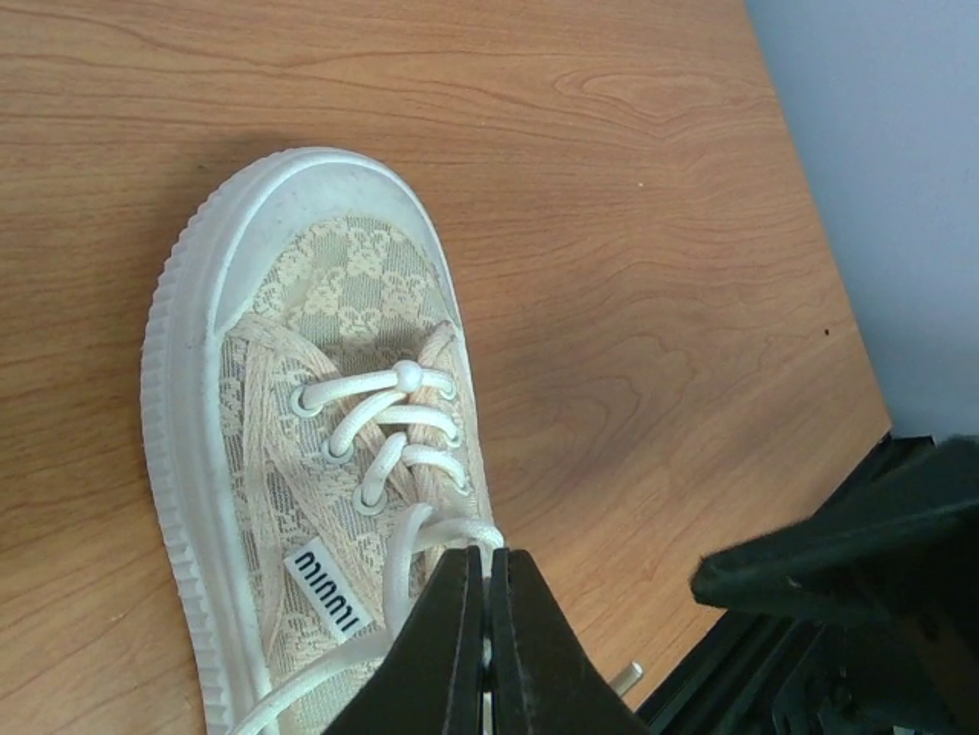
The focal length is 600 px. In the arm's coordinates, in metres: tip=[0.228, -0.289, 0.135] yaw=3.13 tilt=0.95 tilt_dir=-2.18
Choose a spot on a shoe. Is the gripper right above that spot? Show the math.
Shoe: pixel (314, 460)
Where the gripper would land: (320, 576)
Gap right in the image ≈ 0.000 m
Gap up in the image ≈ 0.029 m
Image right, in the arm's axes = (cos(yaw), sin(yaw)) = (cos(3.13), sin(3.13)) = (-1.000, 0.012)
Image up, in the arm's axes = (-sin(yaw), cos(yaw)) = (-0.012, -1.000)
Move = gap right × image right + gap up × image up = 0.000 × (-1.000, 0.012) + 0.029 × (-0.012, -1.000) = (0.000, -0.029) m
Goal = tip + move = (0.228, -0.289) + (0.000, -0.029) = (0.228, -0.318) m
Distance to move = √(0.000² + (-0.029)²) = 0.029 m
Lined up (within 0.02 m)? 0.029 ≥ 0.02, so no
